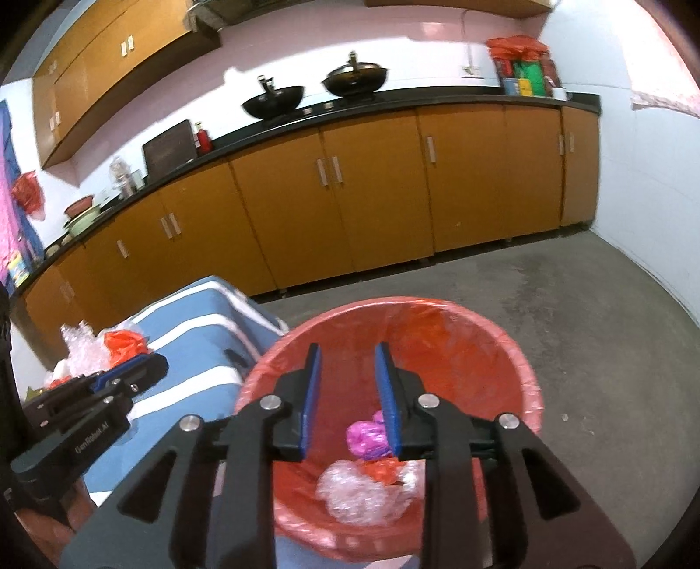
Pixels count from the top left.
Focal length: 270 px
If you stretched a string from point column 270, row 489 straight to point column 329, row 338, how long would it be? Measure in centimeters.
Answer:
approx. 28.1 cm
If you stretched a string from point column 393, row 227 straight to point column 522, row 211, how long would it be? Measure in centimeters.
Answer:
approx. 66.5 cm
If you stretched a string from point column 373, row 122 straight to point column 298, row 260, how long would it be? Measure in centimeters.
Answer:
approx. 66.8 cm
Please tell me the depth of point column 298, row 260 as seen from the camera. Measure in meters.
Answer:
approx. 1.180 m
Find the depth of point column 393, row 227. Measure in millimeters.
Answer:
approx. 1120 mm
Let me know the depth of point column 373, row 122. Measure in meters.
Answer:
approx. 0.871 m
